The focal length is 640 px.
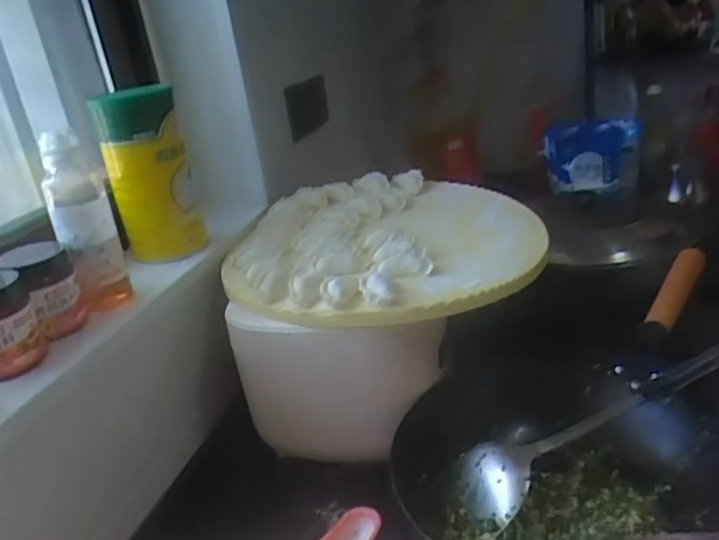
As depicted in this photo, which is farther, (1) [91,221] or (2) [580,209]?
(2) [580,209]

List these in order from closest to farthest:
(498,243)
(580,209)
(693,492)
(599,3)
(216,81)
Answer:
(693,492)
(498,243)
(216,81)
(580,209)
(599,3)

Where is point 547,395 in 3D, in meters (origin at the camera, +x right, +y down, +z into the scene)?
(0.207, 0.138, 0.707)

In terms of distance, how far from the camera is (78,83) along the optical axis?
3.001 feet

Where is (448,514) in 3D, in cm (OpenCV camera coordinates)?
(8.6, 23.7, 62.2)

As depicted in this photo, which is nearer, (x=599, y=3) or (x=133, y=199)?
(x=133, y=199)

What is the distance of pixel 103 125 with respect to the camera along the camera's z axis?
0.776 m

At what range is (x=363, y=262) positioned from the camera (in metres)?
0.731

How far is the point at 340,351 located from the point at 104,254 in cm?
26.6

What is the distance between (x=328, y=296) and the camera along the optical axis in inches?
25.09

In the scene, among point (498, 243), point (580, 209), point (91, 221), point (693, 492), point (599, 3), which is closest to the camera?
point (693, 492)

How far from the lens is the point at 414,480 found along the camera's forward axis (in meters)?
0.626

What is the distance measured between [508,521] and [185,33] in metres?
0.711

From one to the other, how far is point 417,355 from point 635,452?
0.783 ft

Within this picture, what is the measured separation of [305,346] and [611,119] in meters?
1.048

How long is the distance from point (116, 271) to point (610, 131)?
1.144 m

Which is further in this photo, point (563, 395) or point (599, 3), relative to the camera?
point (599, 3)

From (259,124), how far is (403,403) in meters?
0.723

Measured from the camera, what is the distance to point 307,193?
971mm

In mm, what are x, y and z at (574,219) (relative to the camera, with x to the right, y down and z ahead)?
(348, -81, 1038)

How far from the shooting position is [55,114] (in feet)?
3.263

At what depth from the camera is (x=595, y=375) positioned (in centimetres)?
70.8

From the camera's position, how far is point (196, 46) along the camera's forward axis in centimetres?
85.7
